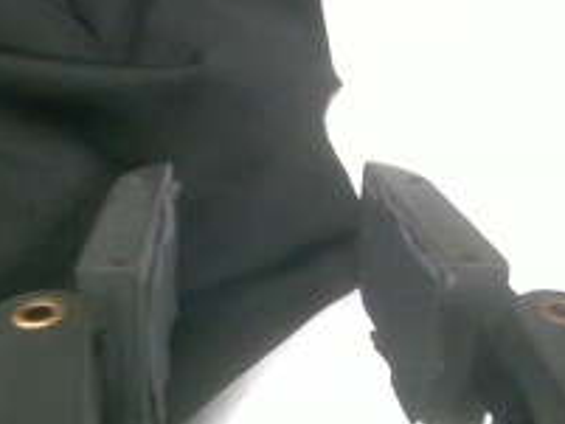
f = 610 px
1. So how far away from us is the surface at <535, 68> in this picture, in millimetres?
Looks like 195 millimetres.
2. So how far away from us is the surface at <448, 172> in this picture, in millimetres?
Looks like 168 millimetres.
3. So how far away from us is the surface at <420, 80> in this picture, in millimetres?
Looks like 179 millimetres.
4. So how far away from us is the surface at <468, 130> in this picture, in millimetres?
Looks like 176 millimetres.
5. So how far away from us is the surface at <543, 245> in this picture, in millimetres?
Looks like 165 millimetres.
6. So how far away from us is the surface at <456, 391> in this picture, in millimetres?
Looks like 71 millimetres.
